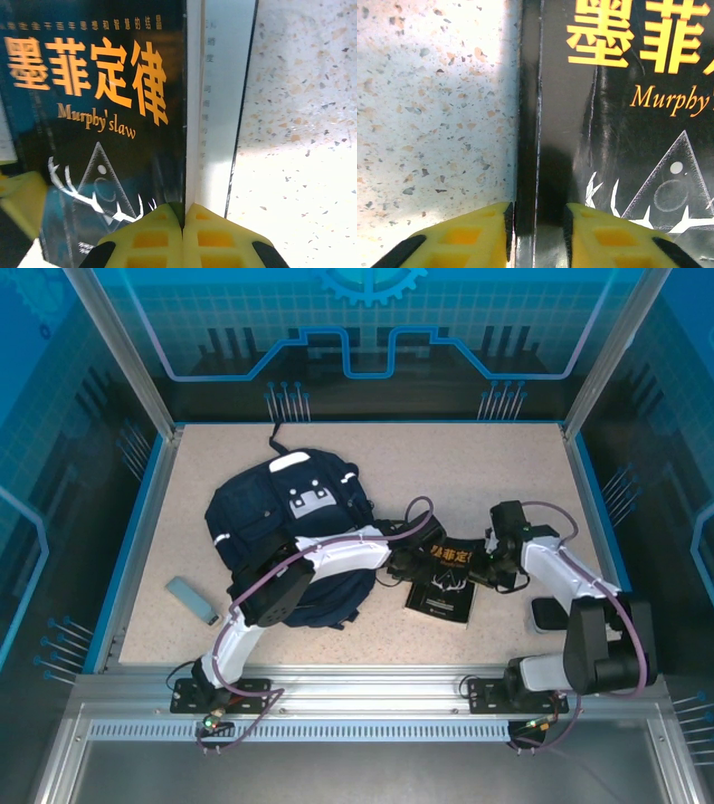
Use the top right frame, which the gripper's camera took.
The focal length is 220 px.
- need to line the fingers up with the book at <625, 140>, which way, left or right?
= right
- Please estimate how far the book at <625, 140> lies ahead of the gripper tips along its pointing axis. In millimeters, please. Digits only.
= 13
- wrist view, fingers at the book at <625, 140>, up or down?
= up
